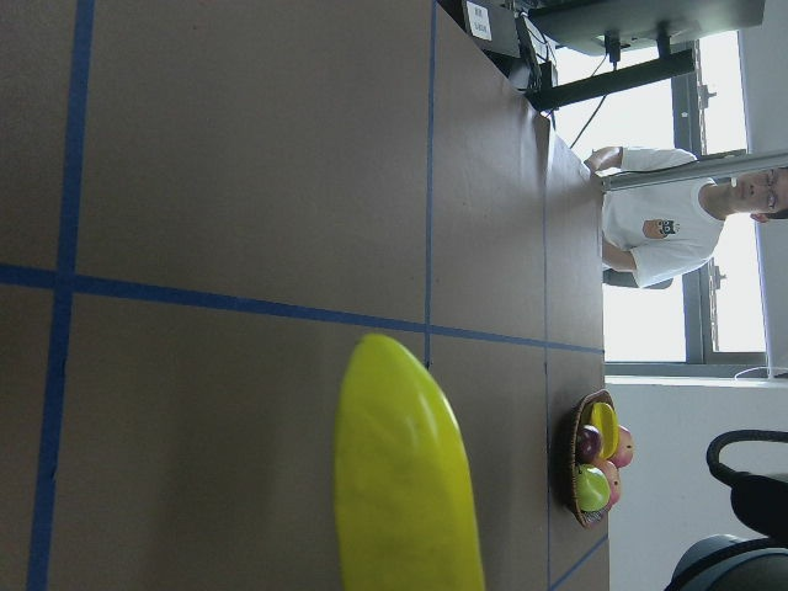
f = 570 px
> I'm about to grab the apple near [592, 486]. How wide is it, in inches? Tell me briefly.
The apple near [592, 486] measures 2.1 inches across.
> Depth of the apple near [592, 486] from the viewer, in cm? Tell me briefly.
The z-distance from the camera to the apple near [592, 486] is 92.8 centimetres.
